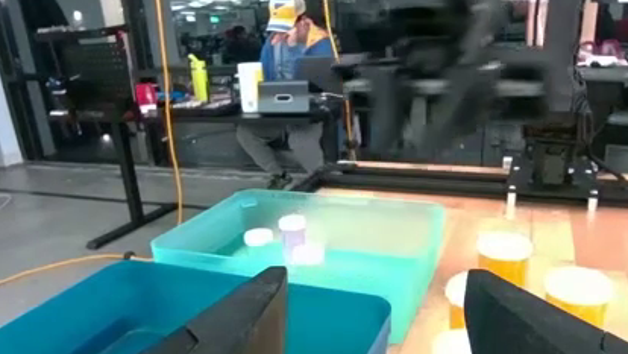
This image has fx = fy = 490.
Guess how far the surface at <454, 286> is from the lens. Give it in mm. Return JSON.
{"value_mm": 377}
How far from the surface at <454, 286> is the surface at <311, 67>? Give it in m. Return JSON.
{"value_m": 2.069}
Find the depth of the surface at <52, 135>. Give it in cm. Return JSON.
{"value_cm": 480.0}
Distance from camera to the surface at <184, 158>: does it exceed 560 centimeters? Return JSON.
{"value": false}
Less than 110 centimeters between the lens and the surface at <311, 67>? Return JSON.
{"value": false}
